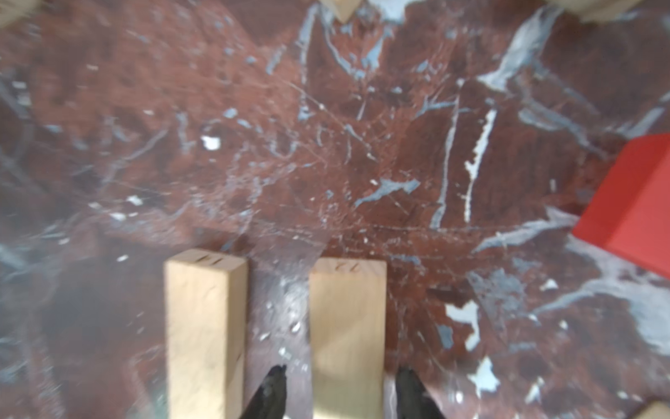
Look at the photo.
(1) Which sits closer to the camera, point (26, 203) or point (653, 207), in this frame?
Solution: Point (653, 207)
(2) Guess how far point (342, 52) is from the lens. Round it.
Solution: Approximately 0.09 meters
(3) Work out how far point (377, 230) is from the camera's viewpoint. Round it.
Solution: Approximately 0.10 meters
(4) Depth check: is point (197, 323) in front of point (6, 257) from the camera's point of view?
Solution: Yes
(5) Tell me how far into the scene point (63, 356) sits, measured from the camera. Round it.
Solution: Approximately 0.14 meters
